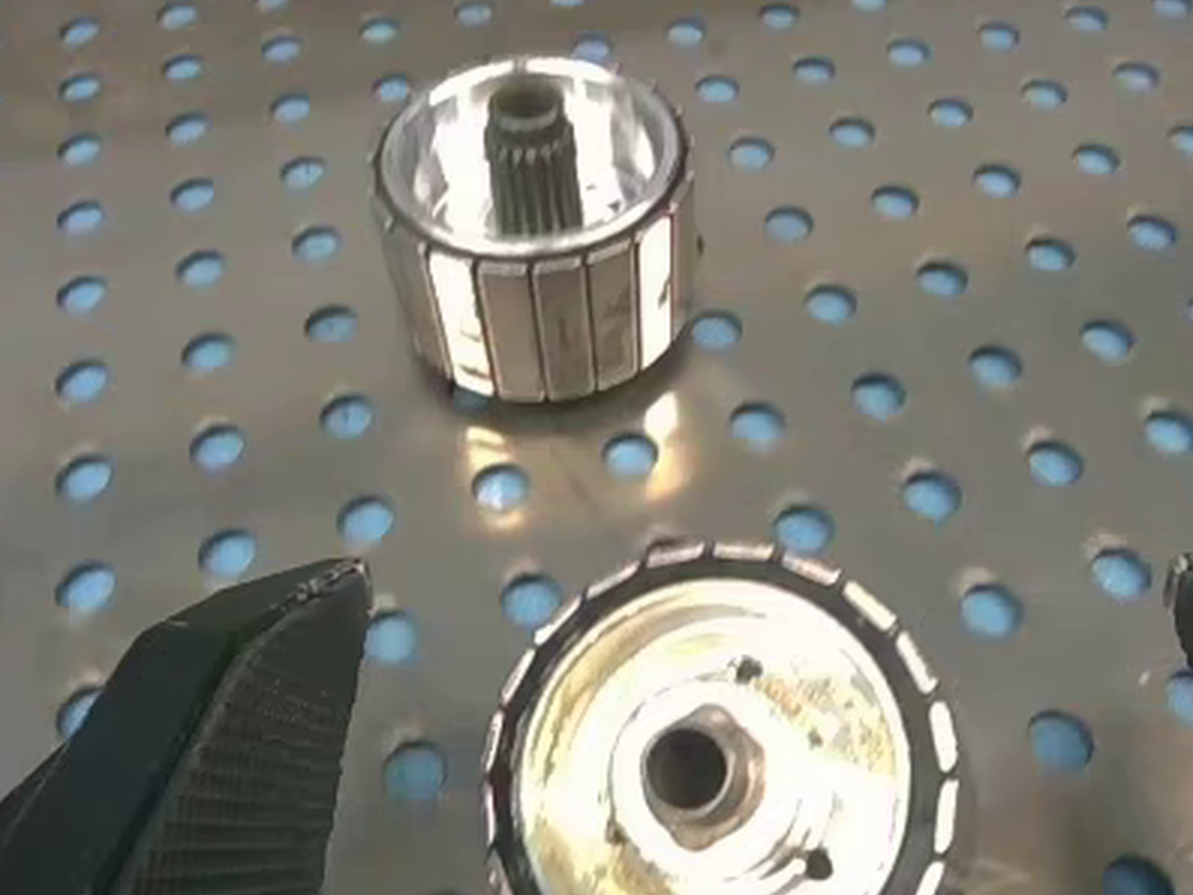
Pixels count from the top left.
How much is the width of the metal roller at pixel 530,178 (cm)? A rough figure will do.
4 centimetres, roughly.
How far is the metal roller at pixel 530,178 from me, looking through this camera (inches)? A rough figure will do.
6 inches, roughly.
